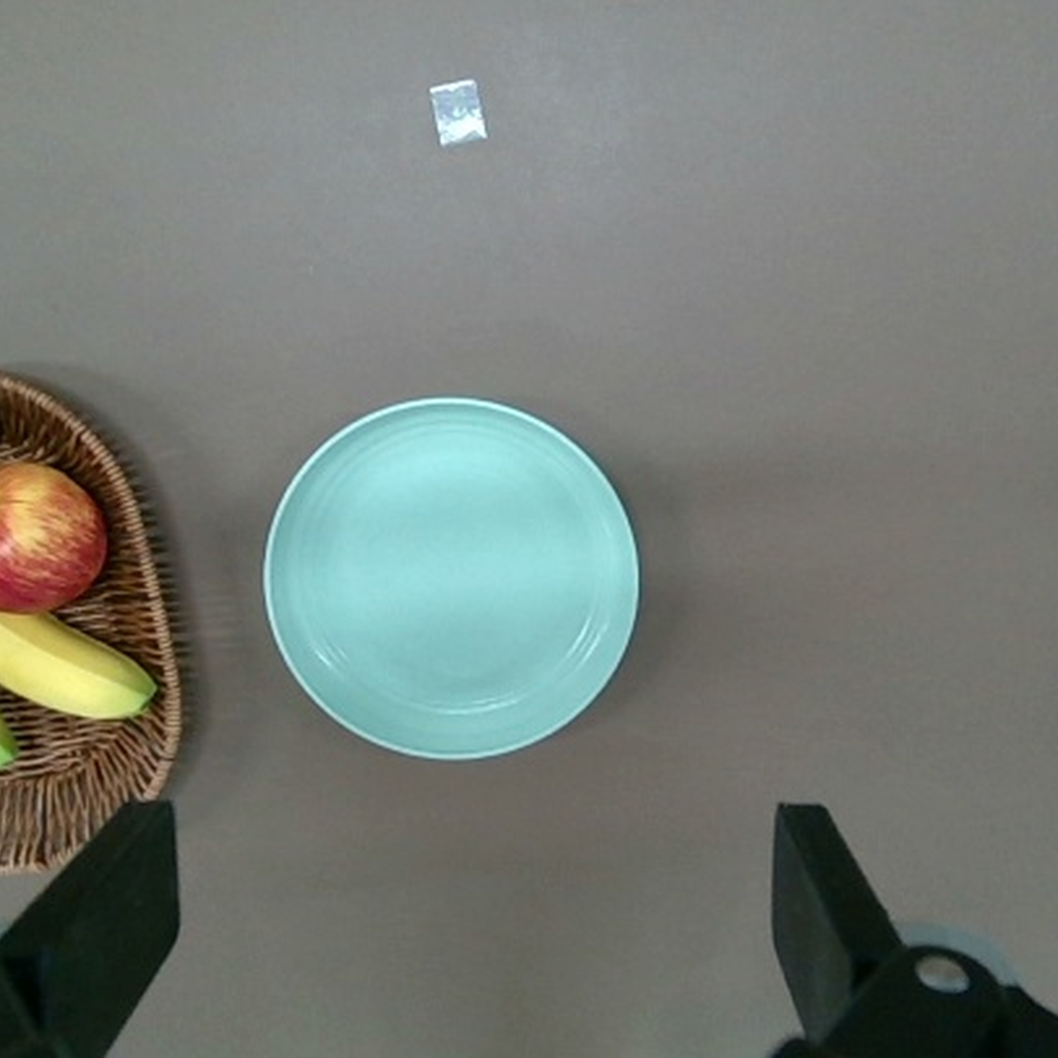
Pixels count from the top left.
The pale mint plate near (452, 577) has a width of 19.8 cm.
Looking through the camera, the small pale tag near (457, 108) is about 51.7 cm away.
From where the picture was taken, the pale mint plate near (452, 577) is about 55.3 cm away.
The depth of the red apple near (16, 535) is 47.6 cm.
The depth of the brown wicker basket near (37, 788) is 56.4 cm.
